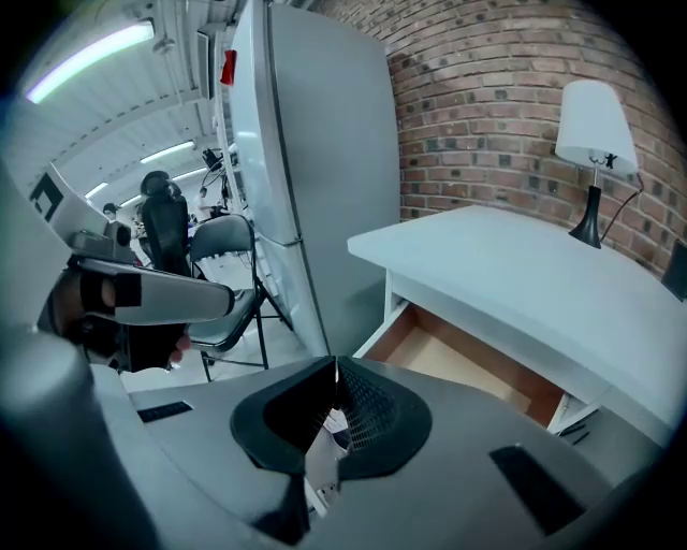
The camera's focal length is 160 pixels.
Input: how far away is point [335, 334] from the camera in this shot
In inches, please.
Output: 27.5in
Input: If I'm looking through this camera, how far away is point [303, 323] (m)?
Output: 0.676m
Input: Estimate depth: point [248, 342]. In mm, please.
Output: 992mm
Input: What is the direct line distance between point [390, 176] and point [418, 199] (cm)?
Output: 17.8cm
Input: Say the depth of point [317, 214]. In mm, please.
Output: 452mm
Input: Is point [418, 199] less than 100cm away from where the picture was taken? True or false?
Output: true
